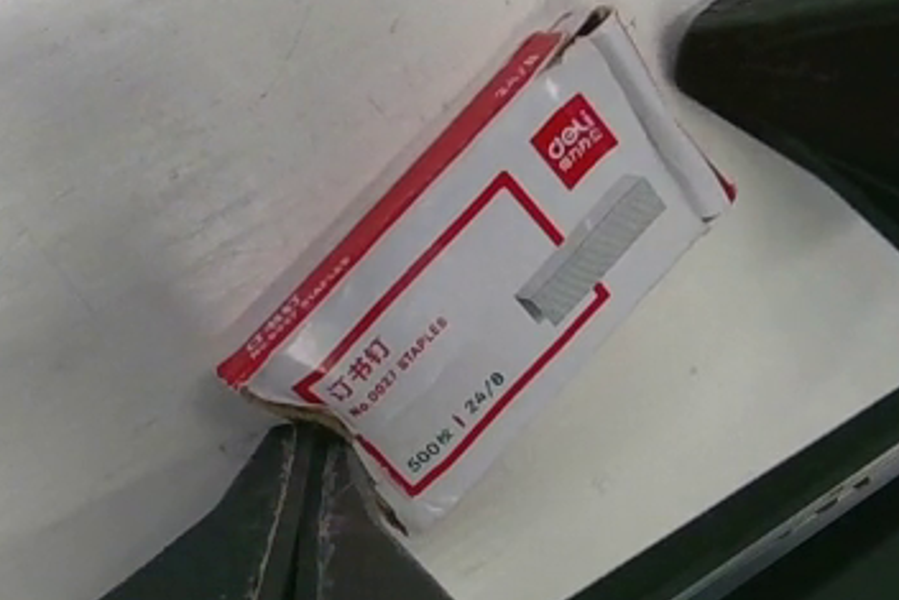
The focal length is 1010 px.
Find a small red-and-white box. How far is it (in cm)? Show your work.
Pixel: (460, 300)
Opposite edges: (338, 427), (654, 90)
Size in the image = √((654 − 338)² + (427 − 90)²) = 462 px
Actual size ≈ 6.5 cm
Distance from the camera = focal length × actual size ÷ size in the image = 1010 × 6.5 ÷ 462 = 14.2 cm
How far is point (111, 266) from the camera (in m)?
0.135
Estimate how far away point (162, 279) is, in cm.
13.8
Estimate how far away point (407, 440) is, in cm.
14.3
